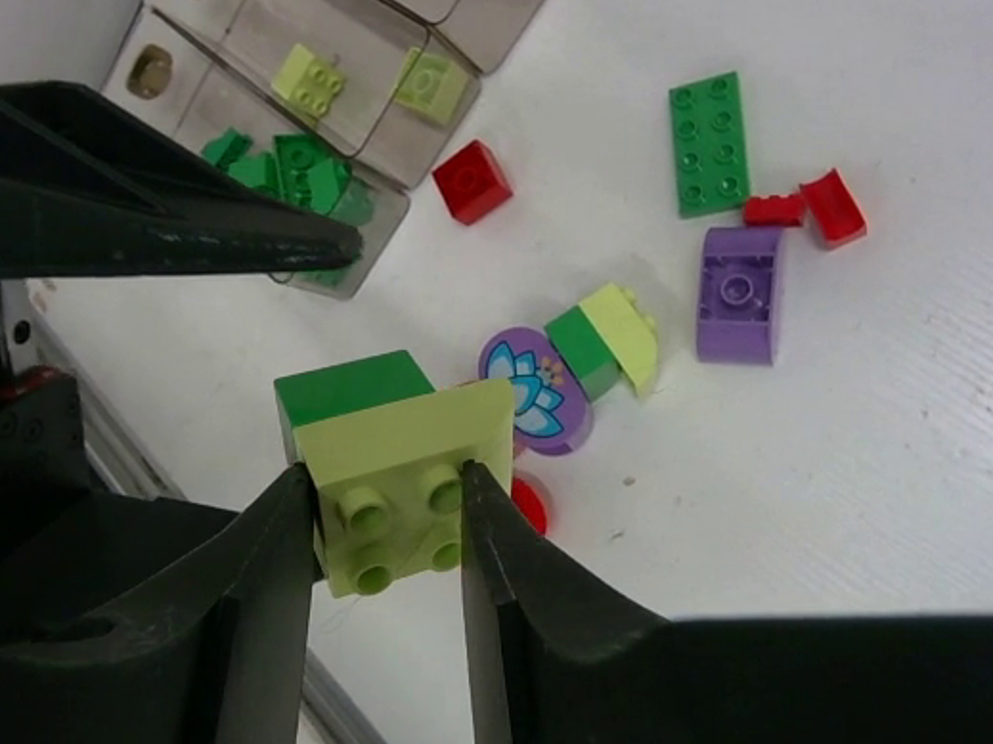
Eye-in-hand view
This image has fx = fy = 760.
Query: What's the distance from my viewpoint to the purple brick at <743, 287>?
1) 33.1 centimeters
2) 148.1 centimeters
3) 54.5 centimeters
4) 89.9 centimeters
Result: 1)
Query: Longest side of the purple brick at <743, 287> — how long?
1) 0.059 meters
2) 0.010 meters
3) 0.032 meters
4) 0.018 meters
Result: 1)
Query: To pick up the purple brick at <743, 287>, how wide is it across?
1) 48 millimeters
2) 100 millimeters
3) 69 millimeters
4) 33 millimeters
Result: 4)
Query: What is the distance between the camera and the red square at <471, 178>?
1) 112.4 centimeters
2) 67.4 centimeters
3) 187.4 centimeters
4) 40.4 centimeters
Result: 4)
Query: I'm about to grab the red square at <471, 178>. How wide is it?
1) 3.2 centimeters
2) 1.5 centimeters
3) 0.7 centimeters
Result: 1)
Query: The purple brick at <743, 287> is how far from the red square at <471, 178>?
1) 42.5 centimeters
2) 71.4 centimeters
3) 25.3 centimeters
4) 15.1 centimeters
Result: 4)
